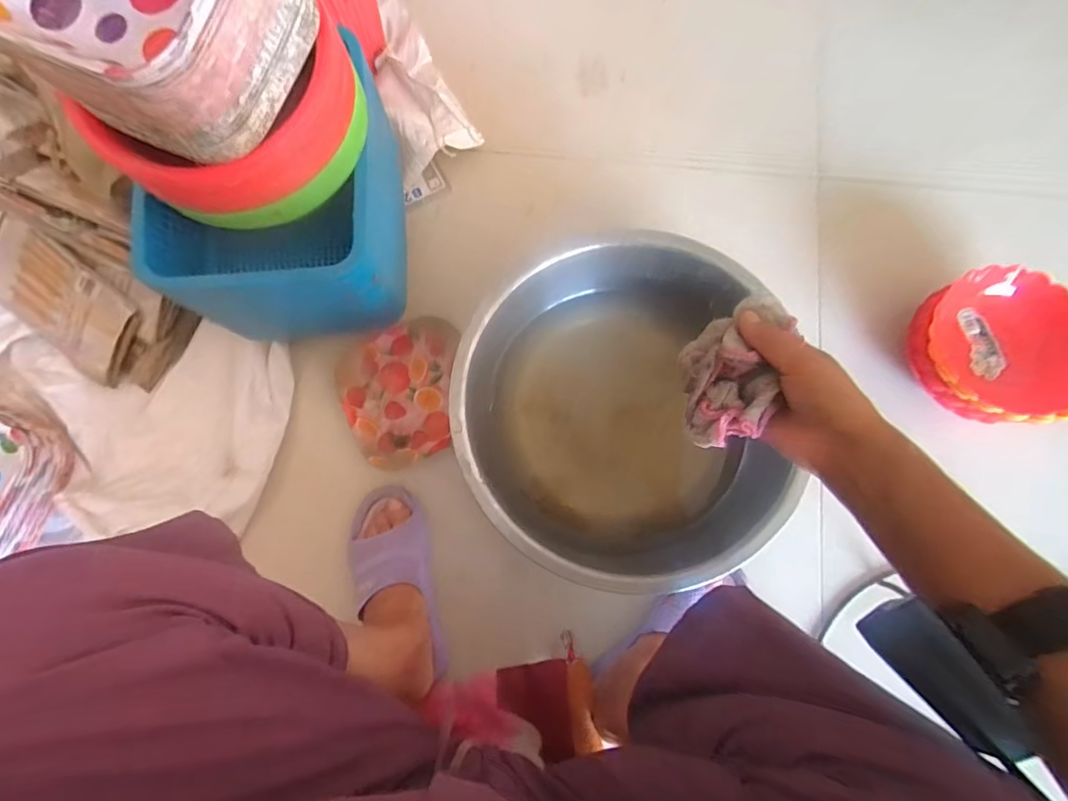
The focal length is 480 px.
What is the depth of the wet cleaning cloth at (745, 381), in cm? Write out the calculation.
Edges: (749, 296), (712, 448)
True size ≈ 11.9 cm
Size in the image = √((749 − 712)² + (448 − 296)²) = 156 px
Depth = focal length × true size ÷ size in the image = 480 × 11.9 ÷ 156 = 36.6 cm
